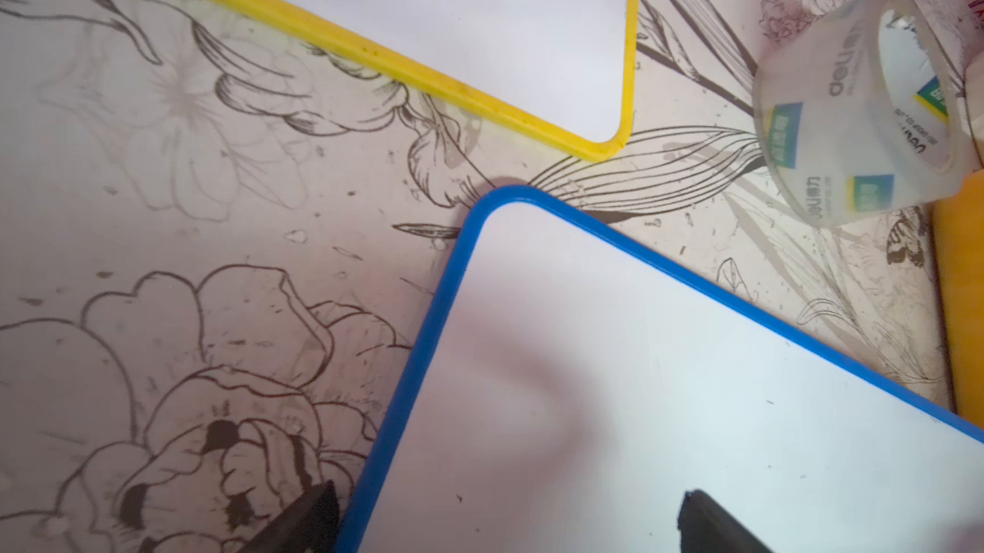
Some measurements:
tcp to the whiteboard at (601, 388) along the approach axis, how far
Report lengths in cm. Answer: About 4.0 cm.
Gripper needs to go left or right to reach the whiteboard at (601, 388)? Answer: Right.
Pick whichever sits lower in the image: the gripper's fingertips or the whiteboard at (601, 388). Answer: The gripper's fingertips.
